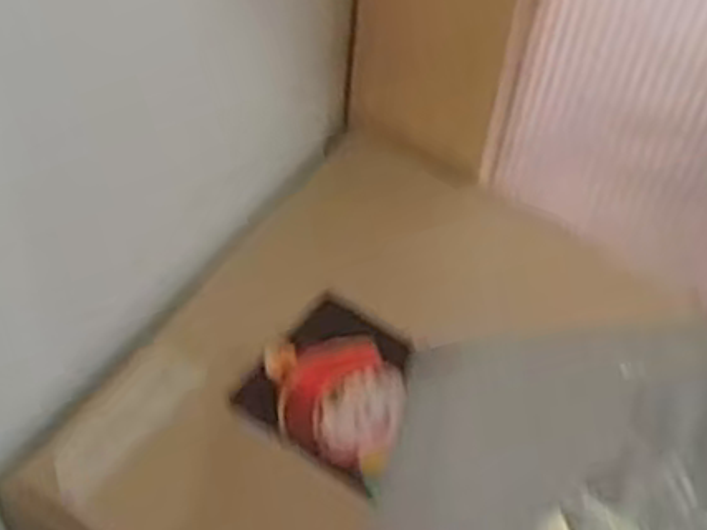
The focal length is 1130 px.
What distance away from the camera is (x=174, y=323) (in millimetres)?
527

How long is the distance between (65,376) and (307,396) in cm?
10.6

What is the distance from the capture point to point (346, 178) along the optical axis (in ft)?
2.03

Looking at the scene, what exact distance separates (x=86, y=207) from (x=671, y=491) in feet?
0.84

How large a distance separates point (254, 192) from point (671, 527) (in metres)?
0.32

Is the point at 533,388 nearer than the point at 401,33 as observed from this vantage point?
Yes

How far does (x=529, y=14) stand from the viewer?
531 millimetres

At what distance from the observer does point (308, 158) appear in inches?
23.80

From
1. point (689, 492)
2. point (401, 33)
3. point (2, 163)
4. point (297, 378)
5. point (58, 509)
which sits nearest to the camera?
point (689, 492)

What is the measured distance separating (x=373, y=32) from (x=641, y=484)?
13.13 inches

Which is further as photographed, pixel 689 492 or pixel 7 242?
pixel 7 242

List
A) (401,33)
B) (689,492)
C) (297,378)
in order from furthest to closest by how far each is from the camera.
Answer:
(401,33) → (297,378) → (689,492)

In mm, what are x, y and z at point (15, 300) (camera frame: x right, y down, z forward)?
(-127, 14, 423)

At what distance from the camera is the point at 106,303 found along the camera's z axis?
47.0 cm

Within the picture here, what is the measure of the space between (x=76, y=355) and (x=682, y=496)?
0.850 feet

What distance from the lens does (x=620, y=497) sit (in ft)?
0.99

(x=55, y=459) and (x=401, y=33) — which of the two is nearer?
(x=55, y=459)

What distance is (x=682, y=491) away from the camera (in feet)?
0.97

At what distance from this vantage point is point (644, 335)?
1.062ft

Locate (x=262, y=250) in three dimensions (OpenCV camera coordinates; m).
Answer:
(-0.047, -0.006, 0.580)

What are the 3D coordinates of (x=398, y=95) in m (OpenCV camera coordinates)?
(0.023, -0.086, 0.598)

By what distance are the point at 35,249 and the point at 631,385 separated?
230 mm

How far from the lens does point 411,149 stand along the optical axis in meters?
0.62
